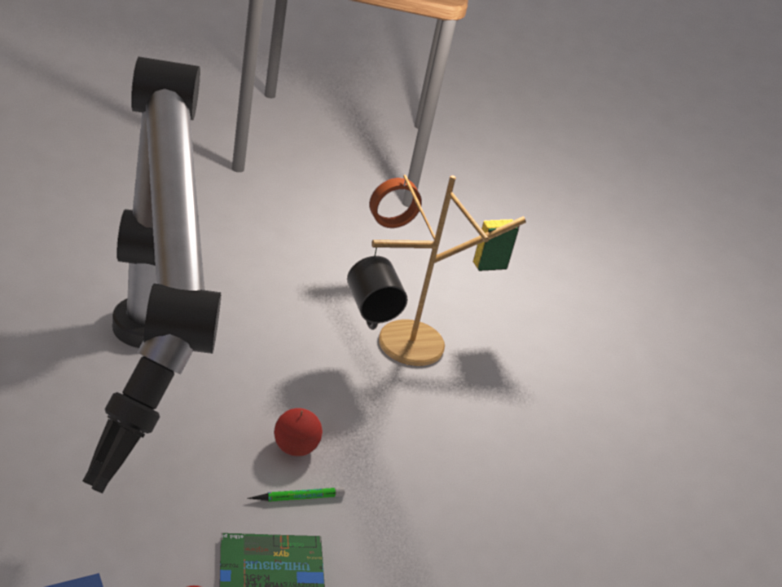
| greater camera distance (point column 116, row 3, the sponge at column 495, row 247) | point column 116, row 3 |
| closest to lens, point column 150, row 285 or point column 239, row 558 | point column 239, row 558 |
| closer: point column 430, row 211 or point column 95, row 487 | point column 95, row 487 |
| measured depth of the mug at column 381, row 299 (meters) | 1.77 |
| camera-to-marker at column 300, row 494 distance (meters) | 1.54 |
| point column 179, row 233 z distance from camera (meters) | 1.47 |
